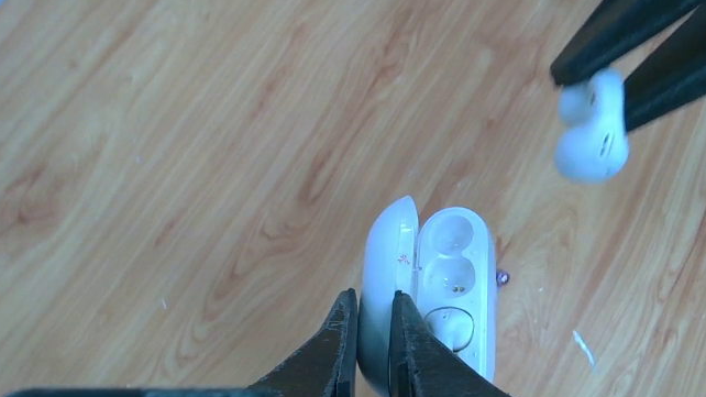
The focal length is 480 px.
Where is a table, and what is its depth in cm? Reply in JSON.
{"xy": [125, 200], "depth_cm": 38.7}
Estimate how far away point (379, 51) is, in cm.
42.5
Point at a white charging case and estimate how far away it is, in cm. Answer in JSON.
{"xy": [451, 287], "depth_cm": 14.9}
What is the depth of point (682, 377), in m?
0.359
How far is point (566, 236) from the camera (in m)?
0.386
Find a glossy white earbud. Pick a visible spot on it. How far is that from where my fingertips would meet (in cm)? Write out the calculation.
Where the fingertips would meet: pixel (376, 303), depth ≈ 14.9 cm
Glossy white earbud: pixel (592, 144), depth ≈ 10.5 cm
Forward = object depth - fingertip depth = 10.5 - 14.9 = -4.4 cm
Right of the fingertips ≈ 4.8 cm
Down from the fingertips ≈ -4.0 cm
Straight-line distance = sqrt(forward^2 + right^2 + down^2) = sqrt((-4.4)^2 + 4.8^2 + (-4.0)^2) = 7.6 cm
